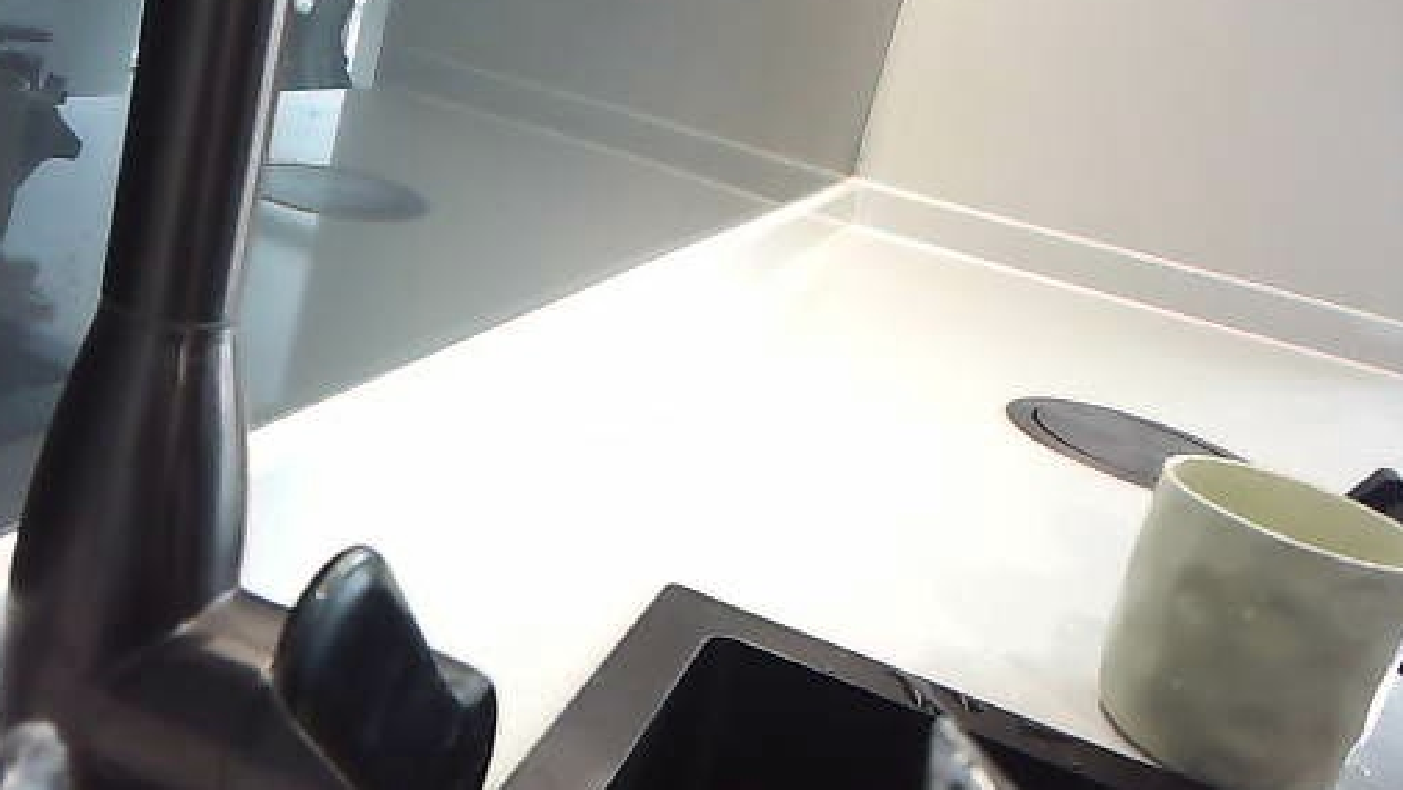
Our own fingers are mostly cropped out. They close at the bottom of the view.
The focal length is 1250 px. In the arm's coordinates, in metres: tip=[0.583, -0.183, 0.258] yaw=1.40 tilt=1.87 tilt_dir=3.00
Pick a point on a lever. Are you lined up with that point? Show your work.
Lever: pixel (378, 716)
Going straight down, the gripper lands: below the picture
Offset right in the picture ≈ -0.017 m
Offset up in the picture ≈ 0.077 m
Picture right, in the arm's axes = (cos(yaw), sin(yaw)) = (cos(1.40), sin(1.40)) = (0.170, 0.985)
Picture up, in the arm's axes = (-sin(yaw), cos(yaw)) = (-0.985, 0.170)
Move = offset right × picture right + offset up × picture up = -0.017 × (0.170, 0.985) + 0.077 × (-0.985, 0.170) = (-0.079, -0.004) m
New position = tip + move = (0.583, -0.183) + (-0.079, -0.004) = (0.504, -0.187) m
Distance to move = √((-0.079)² + (-0.004)²) = 0.079 m
Lined up (within 0.02 m)? 0.079 ≥ 0.02, so no
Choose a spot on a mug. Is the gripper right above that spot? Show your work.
Mug: pixel (1251, 627)
Going straight down, the gripper lands: below the picture
Offset right in the picture ≈ 0.237 m
Offset up in the picture ≈ 0.299 m
Picture right, in the arm's axes = (cos(yaw), sin(yaw)) = (cos(1.40), sin(1.40)) = (0.170, 0.985)
Picture up, in the arm's axes = (-sin(yaw), cos(yaw)) = (-0.985, 0.170)
Move = offset right × picture right + offset up × picture up = 0.237 × (0.170, 0.985) + 0.299 × (-0.985, 0.170) = (-0.254, 0.284) m
New position = tip + move = (0.583, -0.183) + (-0.254, 0.284) = (0.329, 0.101) m
Distance to move = √((-0.254)² + 0.284²) = 0.381 m
Lined up (within 0.02 m)? 0.381 ≥ 0.02, so no
